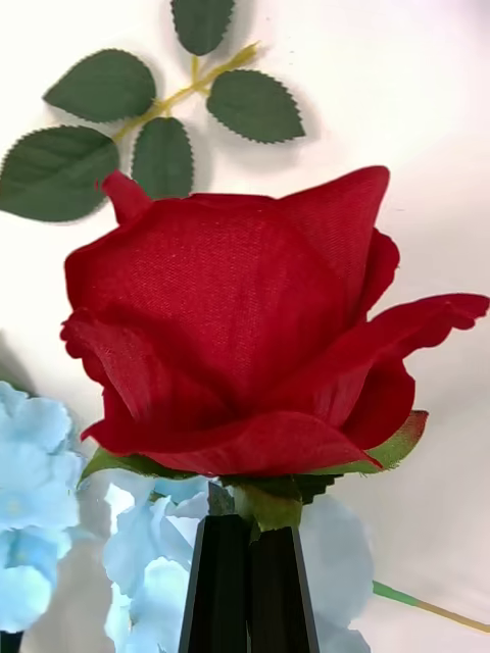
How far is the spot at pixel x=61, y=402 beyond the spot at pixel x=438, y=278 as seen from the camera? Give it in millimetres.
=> 52 mm
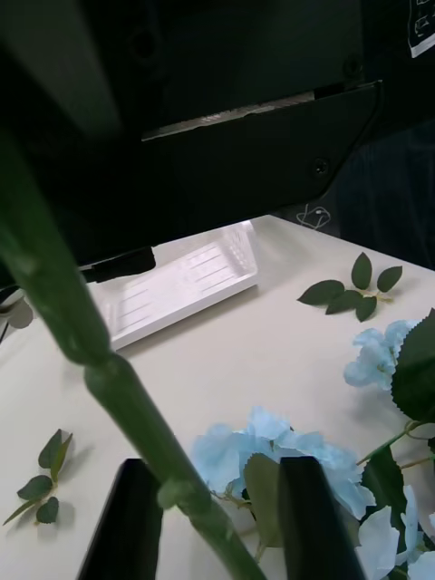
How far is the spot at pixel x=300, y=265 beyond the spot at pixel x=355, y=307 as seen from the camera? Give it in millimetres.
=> 141 mm
